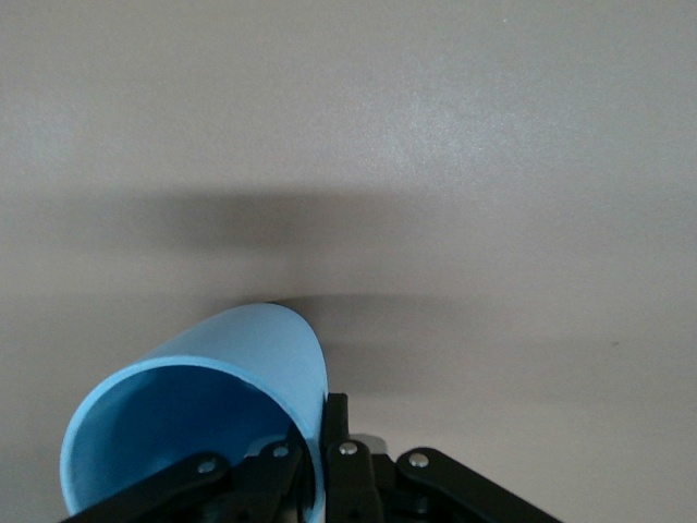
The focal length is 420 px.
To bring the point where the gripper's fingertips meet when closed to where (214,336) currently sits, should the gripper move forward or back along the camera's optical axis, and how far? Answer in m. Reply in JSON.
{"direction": "back", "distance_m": 0.023}

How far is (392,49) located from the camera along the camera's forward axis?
0.188 metres

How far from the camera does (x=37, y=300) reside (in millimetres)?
220

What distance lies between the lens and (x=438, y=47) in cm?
18.7

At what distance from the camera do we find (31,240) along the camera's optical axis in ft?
0.700

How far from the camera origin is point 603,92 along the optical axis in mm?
189

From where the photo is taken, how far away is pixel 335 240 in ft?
0.681

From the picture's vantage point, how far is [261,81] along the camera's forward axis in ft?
0.634

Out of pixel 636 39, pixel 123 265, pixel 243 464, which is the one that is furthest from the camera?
pixel 123 265

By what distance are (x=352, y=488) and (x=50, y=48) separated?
0.228 meters

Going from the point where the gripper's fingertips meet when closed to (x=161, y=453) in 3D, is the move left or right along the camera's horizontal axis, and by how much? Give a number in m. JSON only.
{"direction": "left", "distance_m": 0.063}

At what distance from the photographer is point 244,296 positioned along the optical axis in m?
0.216

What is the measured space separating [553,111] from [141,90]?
19.2 cm

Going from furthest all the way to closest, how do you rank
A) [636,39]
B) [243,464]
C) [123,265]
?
[123,265]
[636,39]
[243,464]

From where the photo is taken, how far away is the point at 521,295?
210 mm

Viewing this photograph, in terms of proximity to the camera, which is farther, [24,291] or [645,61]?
[24,291]

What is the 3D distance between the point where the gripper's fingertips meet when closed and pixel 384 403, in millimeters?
69

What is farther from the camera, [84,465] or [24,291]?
[24,291]

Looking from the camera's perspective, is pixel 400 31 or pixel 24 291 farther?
pixel 24 291

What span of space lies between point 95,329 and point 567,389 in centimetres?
25.2

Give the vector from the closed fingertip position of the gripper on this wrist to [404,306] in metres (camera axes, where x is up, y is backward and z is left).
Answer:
(0.038, -0.050, -0.038)

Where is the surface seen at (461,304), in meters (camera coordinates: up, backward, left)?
(-0.021, -0.212, -0.055)

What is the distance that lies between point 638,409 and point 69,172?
12.40 inches

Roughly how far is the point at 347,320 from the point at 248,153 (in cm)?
9.6

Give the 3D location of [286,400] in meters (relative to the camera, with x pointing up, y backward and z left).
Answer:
(-0.040, -0.121, 0.019)

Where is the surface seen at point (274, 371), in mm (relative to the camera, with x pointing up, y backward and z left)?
(-33, -130, 24)

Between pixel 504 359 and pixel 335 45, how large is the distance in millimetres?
173
